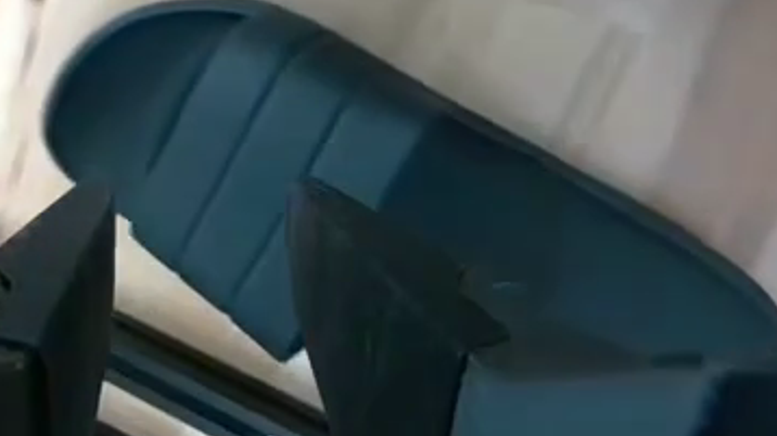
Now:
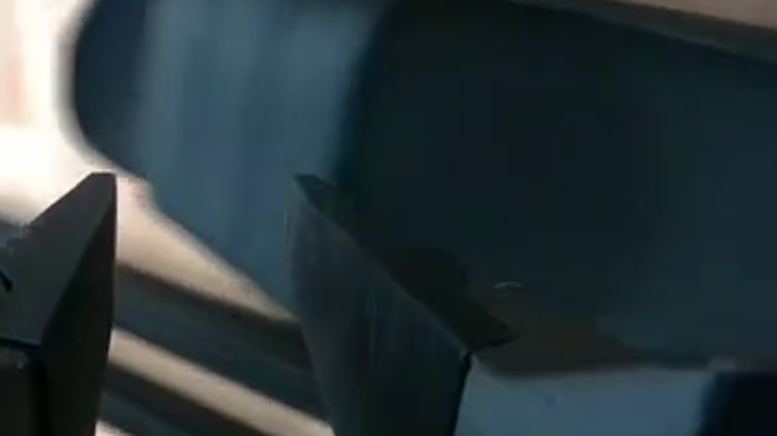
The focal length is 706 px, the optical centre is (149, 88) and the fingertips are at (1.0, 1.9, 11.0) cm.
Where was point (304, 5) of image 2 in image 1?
[351, 101]
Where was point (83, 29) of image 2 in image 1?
[93, 51]
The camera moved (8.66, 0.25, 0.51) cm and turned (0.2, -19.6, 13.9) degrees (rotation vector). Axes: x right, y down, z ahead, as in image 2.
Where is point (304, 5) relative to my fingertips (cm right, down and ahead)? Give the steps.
Same point in image 1: (351, 101)
Lens distortion: small
With the camera's turn undone = (351, 101) rotated by (-0.2, 19.6, -13.9) degrees = (648, 15)
Parallax in x = 648 - 304 = 344 px
Pixels from centre = 648 - 149 = 499 px
Depth = (focal length * move right - pixels from centre * move ahead) / parallax = (706 * 8.66 - 499 * 0.51) / 344 = (6113.96 - 254.49) / 344 = 5859.47 / 344 = 17.0 cm
Right of the camera = (x - centre x) * depth / focal length = (304 - 149) * 17.0 / 706 = 3.7 cm
Down from the camera = (y - centre y) * depth / focal length = (5 - 88) * 17.0 / 706 = -2.0 cm
Offset = (right, down, depth) - fingertips = (3.7, -2.0, 17.0) - (1.0, 1.9, 11.0) = (2.7, -3.9, 6.0) cm
Between the fingers? no
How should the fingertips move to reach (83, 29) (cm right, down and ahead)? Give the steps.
Same point in image 1: (93, 51)
Lens distortion: small
With the camera's turn undone = (93, 51) rotated by (-0.2, 19.6, -13.9) degrees = (329, 37)
Parallax in x = 329 - 83 = 246 px
Pixels from centre = 329 - 149 = 180 px
Depth = (focal length * move right - pixels from centre * move ahead) / parallax = (706 * 8.66 - 180 * 0.51) / 246 = (6113.96 - 91.8) / 246 = 6022.16 / 246 = 24.5 cm
Right of the camera = (x - centre x) * depth / focal length = (83 - 149) * 24.5 / 706 = -2.3 cm
Down from the camera = (y - centre y) * depth / focal length = (29 - 88) * 24.5 / 706 = -2.0 cm
Offset = (right, down, depth) - fingertips = (-2.3, -2.0, 24.5) - (1.0, 1.9, 11.0) = (-3.3, -3.9, 13.5) cm
Between the fingers? no
